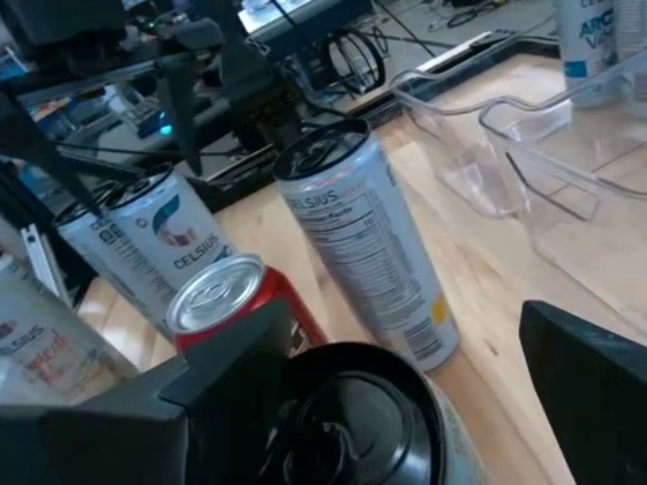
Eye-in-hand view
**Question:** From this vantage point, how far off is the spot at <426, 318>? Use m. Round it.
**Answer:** I'd say 0.25 m.

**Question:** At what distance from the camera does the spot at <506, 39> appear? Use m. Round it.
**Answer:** Roughly 0.67 m from the viewpoint.

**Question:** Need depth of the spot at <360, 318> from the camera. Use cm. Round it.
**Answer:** 27 cm or so.

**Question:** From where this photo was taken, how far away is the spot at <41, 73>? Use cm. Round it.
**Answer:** Approximately 28 cm.

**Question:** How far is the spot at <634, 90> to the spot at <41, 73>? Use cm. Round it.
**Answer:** Somewhere around 45 cm.

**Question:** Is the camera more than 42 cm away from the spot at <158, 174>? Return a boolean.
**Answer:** false

